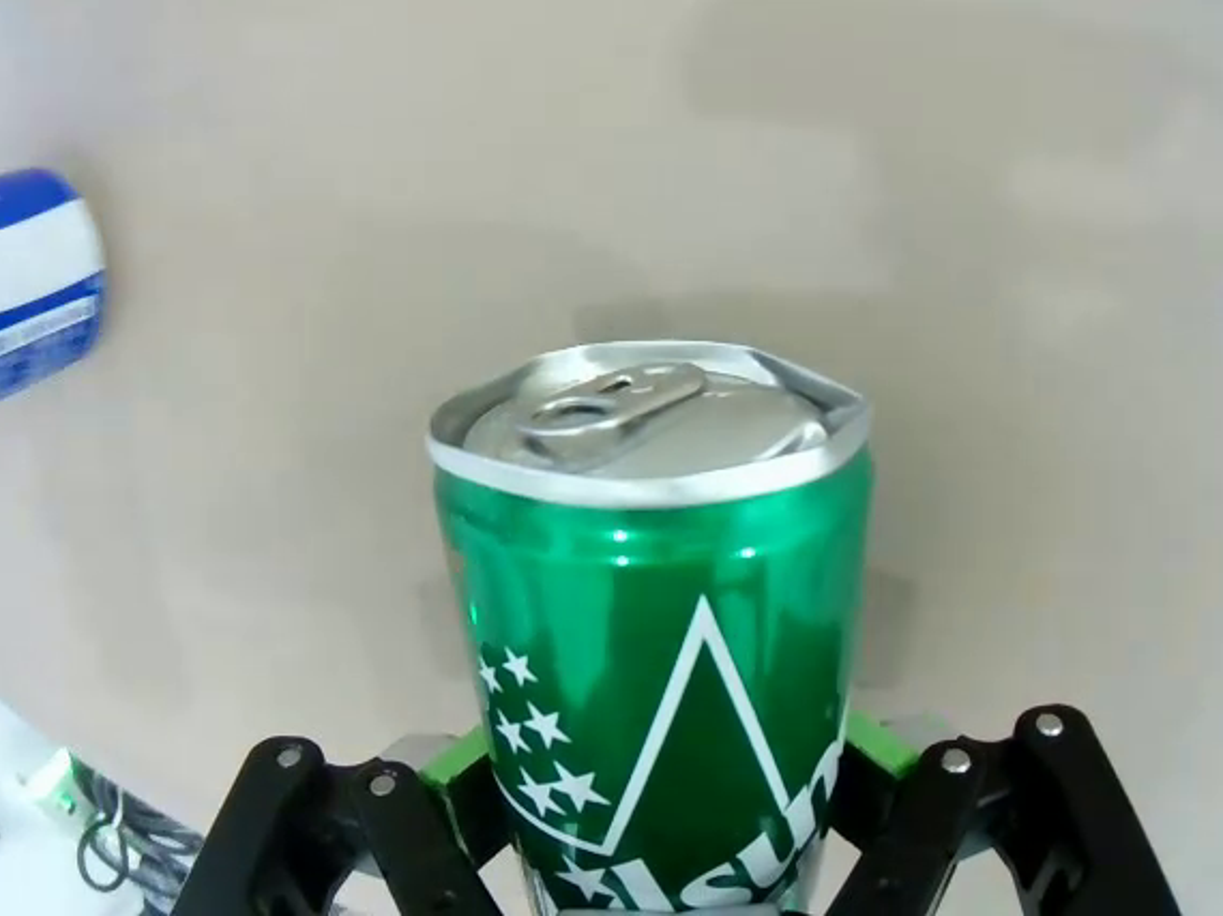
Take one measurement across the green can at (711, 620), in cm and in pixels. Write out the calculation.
Real size ≈ 4.6 cm
Endpoints: (468, 639), (859, 610)
Size in pixels = √((859 − 468)² + (639 − 610)²) = 392 px
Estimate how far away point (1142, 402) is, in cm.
10.7
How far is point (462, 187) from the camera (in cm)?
13.1
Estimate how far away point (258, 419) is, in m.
0.167
